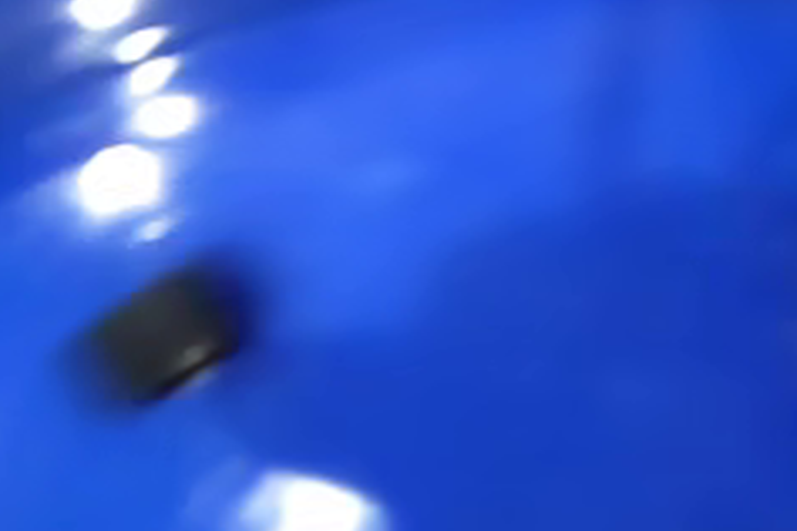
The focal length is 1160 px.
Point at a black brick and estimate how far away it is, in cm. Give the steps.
Position in the image: (163, 334)
Edges: (90, 386), (241, 285)
Span in the image = sqrt((241 - 90)**2 + (386 - 285)**2) = 182 px
Real span ~ 2.3 cm
Depth = focal length * real span / span in the image = 1160 * 2.3 / 182 = 14.7 cm
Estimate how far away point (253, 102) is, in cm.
15.2
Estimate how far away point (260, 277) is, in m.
0.155
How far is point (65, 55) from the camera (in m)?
0.136
